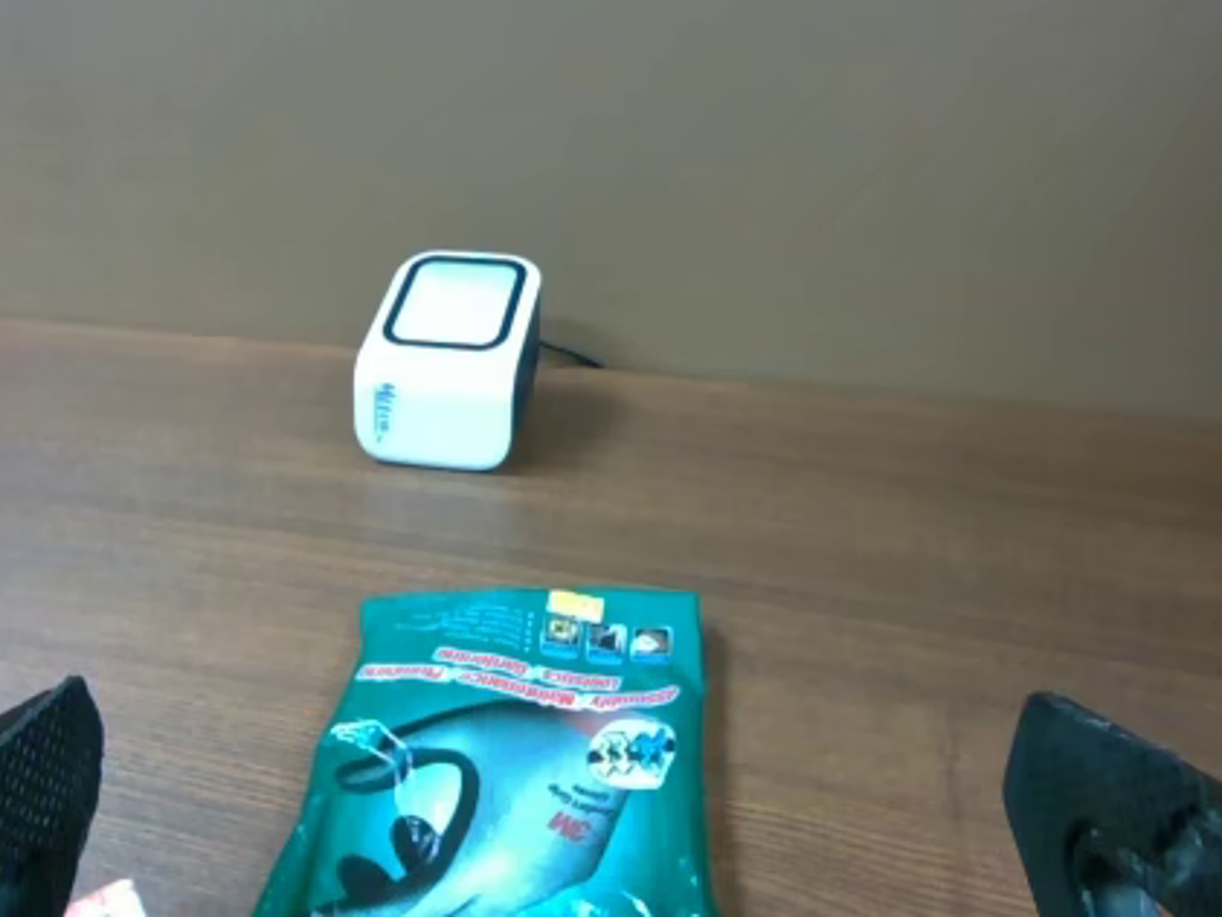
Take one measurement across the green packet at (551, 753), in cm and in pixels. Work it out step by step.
Actual span ≈ 12.7 cm
Edge pixels: (317, 753), (700, 753)
Span in the image = 700 − 317 = 383 px
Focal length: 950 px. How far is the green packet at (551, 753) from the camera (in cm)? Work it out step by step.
Distance from the camera = focal length × actual span / span in the image = 950 × 12.7 / 383 = 31.5 cm
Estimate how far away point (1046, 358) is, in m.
0.584
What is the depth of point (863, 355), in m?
0.608
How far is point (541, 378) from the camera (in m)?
0.628
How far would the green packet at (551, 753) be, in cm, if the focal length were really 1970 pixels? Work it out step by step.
Distance from the camera = focal length × actual span / span in the image = 1970 × 12.7 / 383 = 65.3 cm
